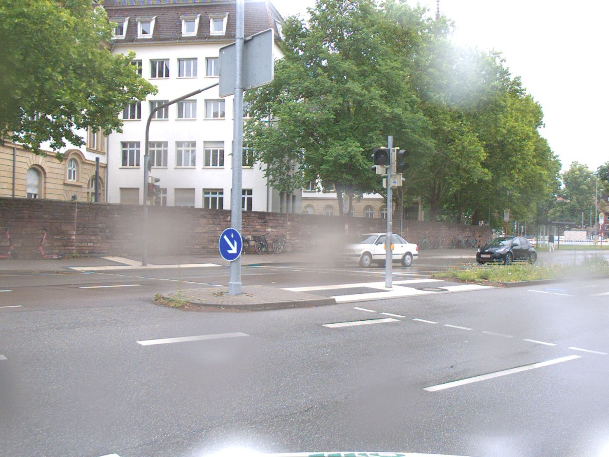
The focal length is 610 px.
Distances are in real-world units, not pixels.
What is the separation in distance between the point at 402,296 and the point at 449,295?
1.18 metres

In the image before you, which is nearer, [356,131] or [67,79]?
[67,79]

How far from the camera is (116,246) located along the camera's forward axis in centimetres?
2774

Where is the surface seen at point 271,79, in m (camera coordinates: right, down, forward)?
(-0.59, -2.61, 11.26)

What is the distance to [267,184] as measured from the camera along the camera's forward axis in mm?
46596

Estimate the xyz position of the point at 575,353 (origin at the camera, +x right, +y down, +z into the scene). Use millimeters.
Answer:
(3438, 1516, 7694)

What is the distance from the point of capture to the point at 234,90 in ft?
39.9

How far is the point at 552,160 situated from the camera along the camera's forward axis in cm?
6771

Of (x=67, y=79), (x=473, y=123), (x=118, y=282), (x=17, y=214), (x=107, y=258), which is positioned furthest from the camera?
(x=473, y=123)

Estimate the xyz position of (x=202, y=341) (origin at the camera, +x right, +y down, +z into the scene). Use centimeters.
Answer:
(-125, 132, 757)

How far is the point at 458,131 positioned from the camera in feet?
140

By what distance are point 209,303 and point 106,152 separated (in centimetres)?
4213

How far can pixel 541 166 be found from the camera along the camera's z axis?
60826 millimetres

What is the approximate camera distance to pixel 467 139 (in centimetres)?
4055

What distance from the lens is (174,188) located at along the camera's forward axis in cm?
4829

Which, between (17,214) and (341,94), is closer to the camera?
(17,214)

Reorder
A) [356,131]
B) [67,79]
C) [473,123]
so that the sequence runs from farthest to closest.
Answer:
[473,123], [356,131], [67,79]

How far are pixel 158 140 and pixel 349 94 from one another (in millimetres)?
18558

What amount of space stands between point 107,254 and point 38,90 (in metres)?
9.24

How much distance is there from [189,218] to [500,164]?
1057 inches

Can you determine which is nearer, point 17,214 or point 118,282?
point 118,282

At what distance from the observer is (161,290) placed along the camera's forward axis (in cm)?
1337

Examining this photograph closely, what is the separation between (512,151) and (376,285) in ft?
108
